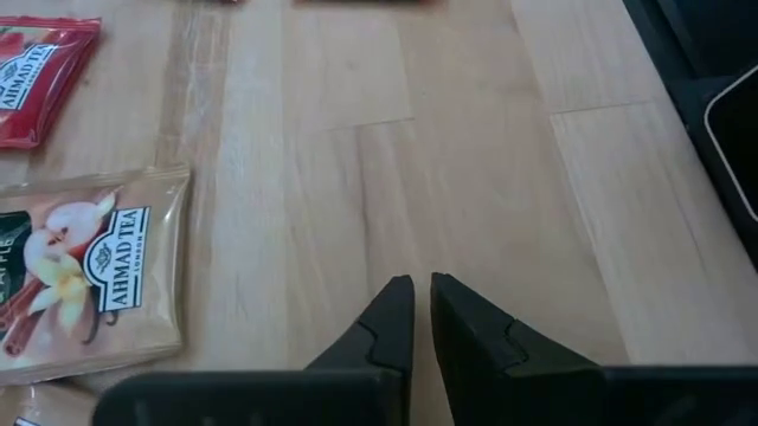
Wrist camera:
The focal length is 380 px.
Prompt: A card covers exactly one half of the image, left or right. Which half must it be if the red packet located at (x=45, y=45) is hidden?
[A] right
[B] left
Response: [B]

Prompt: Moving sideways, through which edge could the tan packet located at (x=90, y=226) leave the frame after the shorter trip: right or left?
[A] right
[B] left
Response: [B]

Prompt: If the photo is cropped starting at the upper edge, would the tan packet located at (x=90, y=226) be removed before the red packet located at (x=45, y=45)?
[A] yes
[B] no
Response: [B]

